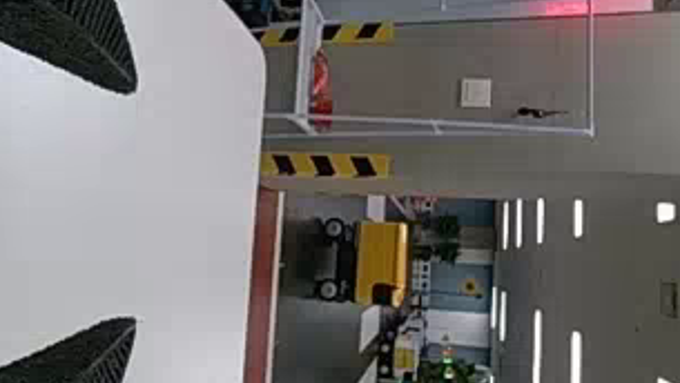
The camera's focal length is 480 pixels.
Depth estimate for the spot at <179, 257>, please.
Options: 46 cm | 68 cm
46 cm
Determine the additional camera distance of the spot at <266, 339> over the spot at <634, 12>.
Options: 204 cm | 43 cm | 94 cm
94 cm
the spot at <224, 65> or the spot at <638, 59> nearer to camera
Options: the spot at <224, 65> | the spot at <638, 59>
the spot at <224, 65>
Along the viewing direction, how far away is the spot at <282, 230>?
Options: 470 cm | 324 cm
324 cm
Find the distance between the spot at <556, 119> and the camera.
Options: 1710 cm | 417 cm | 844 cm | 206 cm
206 cm
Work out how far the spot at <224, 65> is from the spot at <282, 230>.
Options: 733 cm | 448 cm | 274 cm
274 cm
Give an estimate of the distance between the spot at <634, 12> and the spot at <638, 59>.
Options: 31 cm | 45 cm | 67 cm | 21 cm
21 cm
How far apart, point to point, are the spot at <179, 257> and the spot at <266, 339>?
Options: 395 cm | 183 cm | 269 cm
269 cm
